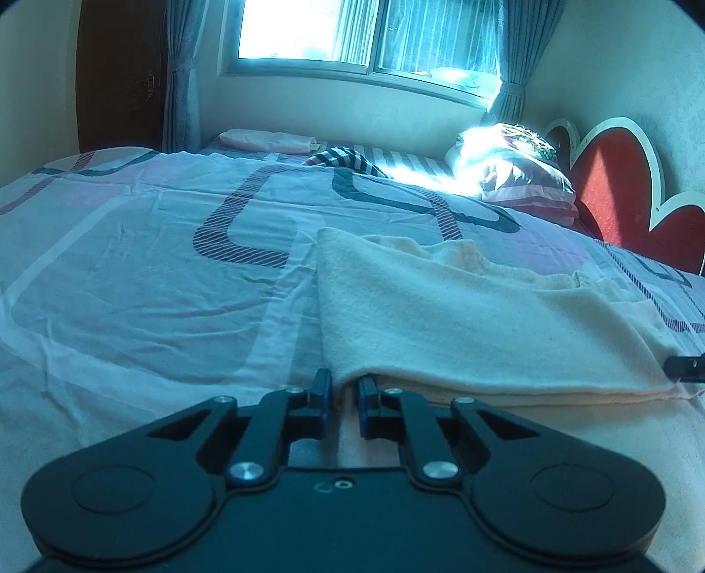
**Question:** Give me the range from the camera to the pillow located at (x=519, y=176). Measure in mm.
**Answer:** 1166 mm.

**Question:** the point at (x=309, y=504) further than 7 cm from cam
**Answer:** Nope.

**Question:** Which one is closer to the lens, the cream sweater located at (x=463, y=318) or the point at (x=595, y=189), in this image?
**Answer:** The cream sweater located at (x=463, y=318).

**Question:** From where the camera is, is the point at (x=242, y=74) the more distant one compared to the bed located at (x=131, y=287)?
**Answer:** Yep.

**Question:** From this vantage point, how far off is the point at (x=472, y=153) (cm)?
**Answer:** 140.4 cm.

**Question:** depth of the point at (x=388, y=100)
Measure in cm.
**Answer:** 163.1 cm.

